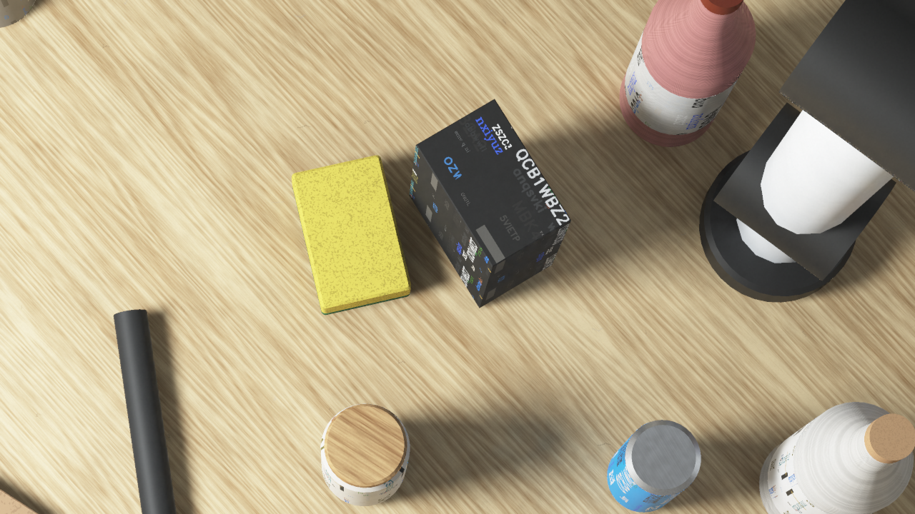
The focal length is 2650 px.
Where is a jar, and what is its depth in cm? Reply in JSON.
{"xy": [364, 454], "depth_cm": 183.6}
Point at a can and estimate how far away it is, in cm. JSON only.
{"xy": [653, 466], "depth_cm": 183.8}
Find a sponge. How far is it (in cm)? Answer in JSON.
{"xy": [351, 235], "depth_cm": 196.2}
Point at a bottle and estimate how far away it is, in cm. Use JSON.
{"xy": [841, 463], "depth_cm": 175.2}
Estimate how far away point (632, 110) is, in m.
1.981
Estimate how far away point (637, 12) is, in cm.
203.8
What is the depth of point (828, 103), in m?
1.343
